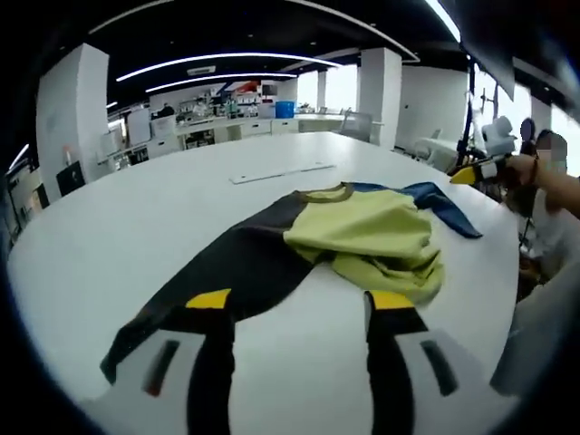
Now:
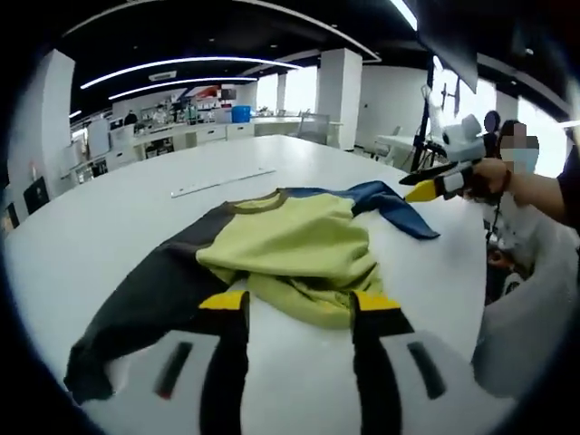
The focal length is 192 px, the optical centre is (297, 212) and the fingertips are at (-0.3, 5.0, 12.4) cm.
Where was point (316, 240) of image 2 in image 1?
[390, 227]
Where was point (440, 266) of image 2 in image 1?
[483, 262]
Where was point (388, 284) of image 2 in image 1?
[445, 271]
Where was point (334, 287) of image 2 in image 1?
[408, 268]
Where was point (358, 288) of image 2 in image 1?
[424, 271]
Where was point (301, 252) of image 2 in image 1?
[378, 236]
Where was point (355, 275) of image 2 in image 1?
[425, 257]
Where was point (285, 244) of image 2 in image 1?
[362, 229]
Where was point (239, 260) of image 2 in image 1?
[326, 242]
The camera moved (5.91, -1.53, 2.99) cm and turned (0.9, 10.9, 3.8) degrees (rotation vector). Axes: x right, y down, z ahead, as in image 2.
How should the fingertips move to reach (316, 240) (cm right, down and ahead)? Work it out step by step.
Match in image 1: (390, 227)
Lens distortion: too large to triangulate
Estimated depth ≈ 21.7 cm
Right of the camera = (x − centre x) × depth / focal length = (316 − 297) × 21.7 / 192 = 2.1 cm
Down from the camera = (y − centre y) × depth / focal length = (240 − 212) × 21.7 / 192 = 3.2 cm
Offset = (right, down, depth) − fingertips = (2.1, 3.2, 21.7) − (-0.3, 5.0, 12.4) = (2.4, -1.8, 9.3) cm
Is that point where the fingertips would close? no
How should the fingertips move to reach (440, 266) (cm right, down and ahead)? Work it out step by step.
Match in image 1: (483, 262)
Lens distortion: large, but it has little effect on this depth
With the camera's turn undone = (483, 262) rotated by (-0.9, -10.9, -3.8) degrees = (425, 248)
Parallax in y = 248 − 266 = -18 px
Pixels from centre = 248 − 212 = 36 px
Depth = (focal length × move down − pixels from centre × move ahead) / parallax = (192 × (-1.53) − 36 × 2.99) / (-18) = (-293.76 − 107.64) / (-18) = -401.4 / (-18) = 22.3 cm
Right of the camera ≈ 21.9 cm
Down from the camera ≈ 8.3 cm
Offset = (right, down, depth) − fingertips = (21.9, 8.3, 22.3) − (-0.3, 5.0, 12.4) = (22.2, 3.3, 9.9) cm
Is that point where the fingertips would close? no
